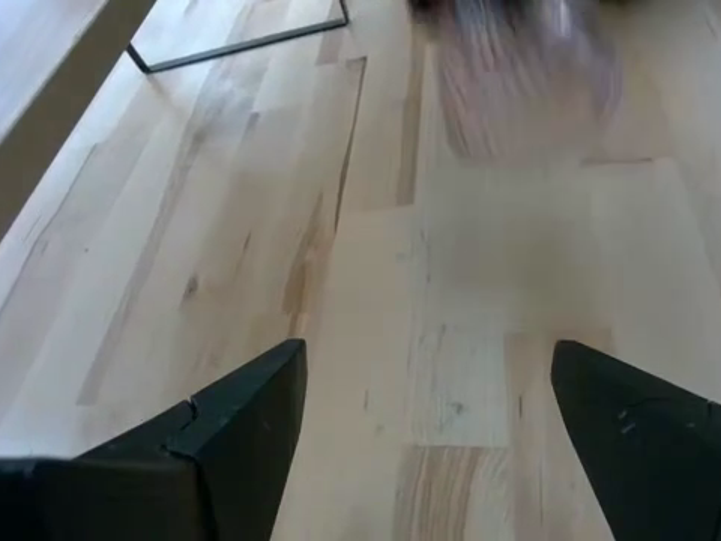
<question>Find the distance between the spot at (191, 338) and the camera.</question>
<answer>0.257 metres</answer>
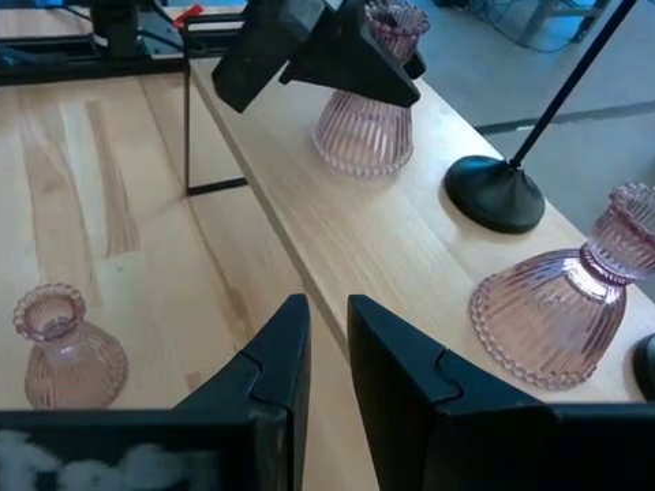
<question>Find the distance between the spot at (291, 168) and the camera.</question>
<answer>0.289 metres</answer>
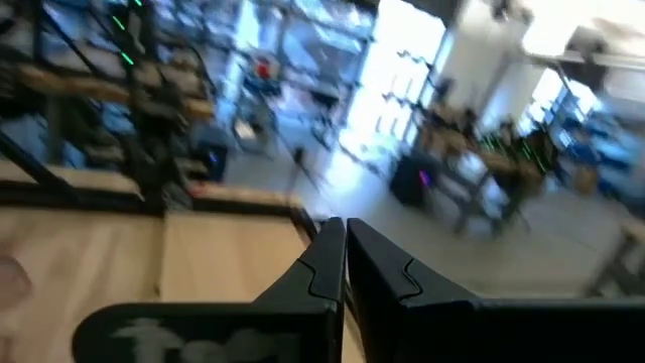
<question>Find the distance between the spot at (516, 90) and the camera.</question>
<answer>4.003 metres</answer>
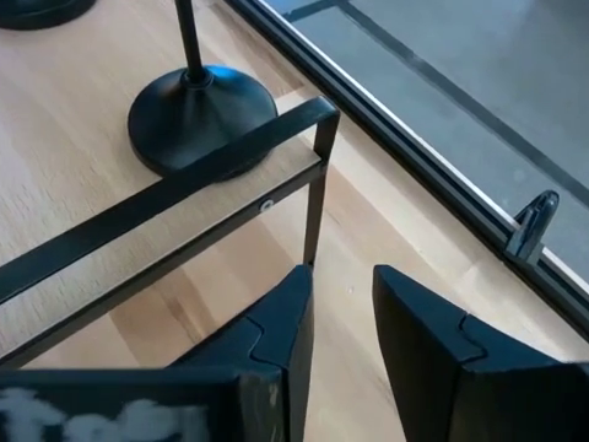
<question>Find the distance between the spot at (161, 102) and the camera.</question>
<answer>0.179 metres</answer>
